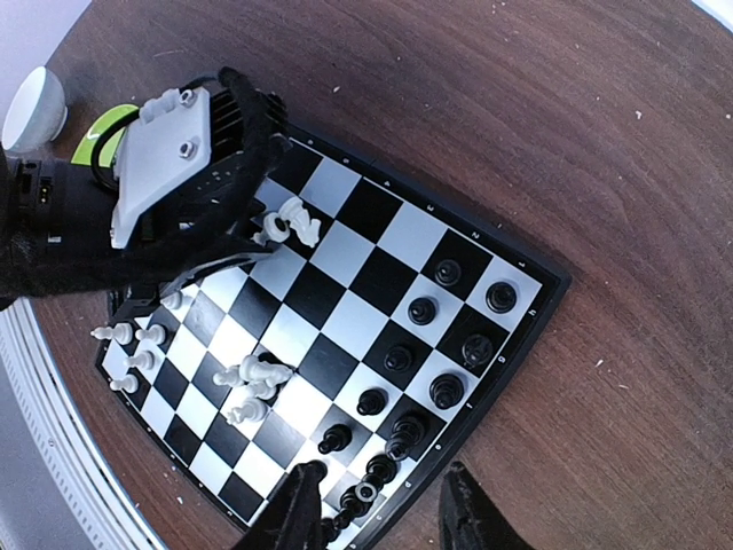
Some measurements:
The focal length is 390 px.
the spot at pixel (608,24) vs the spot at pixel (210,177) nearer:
The spot at pixel (210,177)
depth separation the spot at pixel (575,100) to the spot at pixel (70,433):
9.0 centimetres
